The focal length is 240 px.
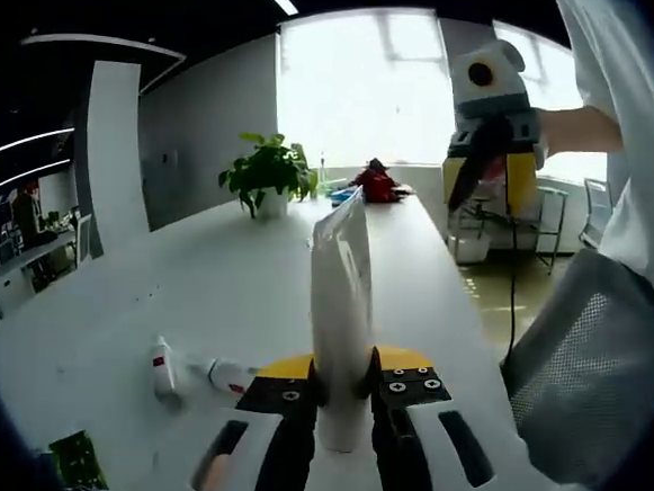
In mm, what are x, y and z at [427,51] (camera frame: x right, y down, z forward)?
(1012, -1976, 1662)

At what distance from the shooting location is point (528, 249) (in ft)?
6.462

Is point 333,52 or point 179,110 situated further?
point 179,110

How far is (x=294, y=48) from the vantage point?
1955 millimetres

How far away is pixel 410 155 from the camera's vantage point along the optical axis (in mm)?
2150

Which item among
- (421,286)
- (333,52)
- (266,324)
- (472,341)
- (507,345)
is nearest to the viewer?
(472,341)

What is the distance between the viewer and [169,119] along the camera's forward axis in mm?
2440

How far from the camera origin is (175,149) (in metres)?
2.553

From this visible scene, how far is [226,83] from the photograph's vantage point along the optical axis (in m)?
2.164

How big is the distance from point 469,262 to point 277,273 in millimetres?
2086

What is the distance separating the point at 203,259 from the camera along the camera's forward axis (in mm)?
569

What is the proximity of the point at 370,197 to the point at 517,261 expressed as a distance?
205.0cm

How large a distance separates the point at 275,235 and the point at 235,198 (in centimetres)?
217.1

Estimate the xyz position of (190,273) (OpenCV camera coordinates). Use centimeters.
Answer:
(-32.1, 6.6, 49.4)

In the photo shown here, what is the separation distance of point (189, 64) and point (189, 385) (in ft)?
12.038

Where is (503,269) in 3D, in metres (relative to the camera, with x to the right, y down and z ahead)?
(1.730, 0.250, 1.863)

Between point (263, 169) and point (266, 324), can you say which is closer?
point (266, 324)

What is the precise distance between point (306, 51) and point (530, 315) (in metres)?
3.220

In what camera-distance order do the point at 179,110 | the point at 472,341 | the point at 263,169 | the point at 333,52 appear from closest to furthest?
the point at 472,341 < the point at 263,169 < the point at 333,52 < the point at 179,110

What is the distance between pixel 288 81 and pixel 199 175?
1.561 metres

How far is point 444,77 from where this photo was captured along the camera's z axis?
5.692 ft

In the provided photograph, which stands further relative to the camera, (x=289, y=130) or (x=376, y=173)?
(x=289, y=130)

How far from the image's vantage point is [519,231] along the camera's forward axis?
6.316ft
